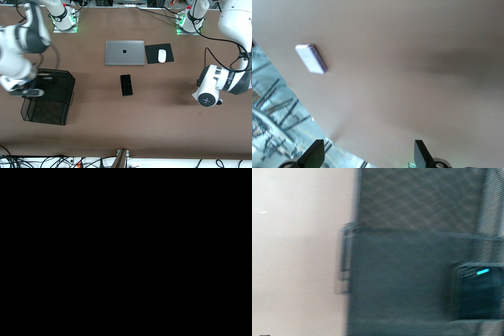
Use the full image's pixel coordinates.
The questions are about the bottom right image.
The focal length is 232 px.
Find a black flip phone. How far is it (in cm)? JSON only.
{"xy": [478, 291], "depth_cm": 31.2}
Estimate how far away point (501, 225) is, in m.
0.383
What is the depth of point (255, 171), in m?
0.405
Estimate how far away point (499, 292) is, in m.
0.311
